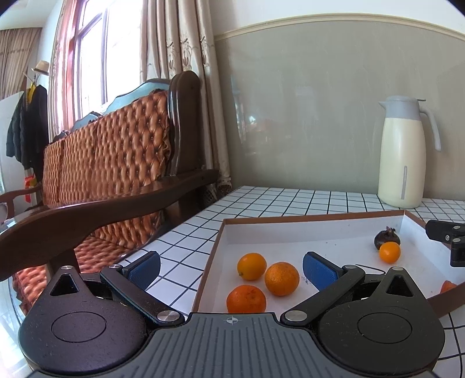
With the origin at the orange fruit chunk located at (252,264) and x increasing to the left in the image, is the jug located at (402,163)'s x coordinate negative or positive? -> negative
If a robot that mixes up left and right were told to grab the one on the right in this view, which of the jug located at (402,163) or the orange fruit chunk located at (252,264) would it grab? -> the orange fruit chunk
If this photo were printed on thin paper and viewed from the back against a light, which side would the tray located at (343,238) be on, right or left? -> left
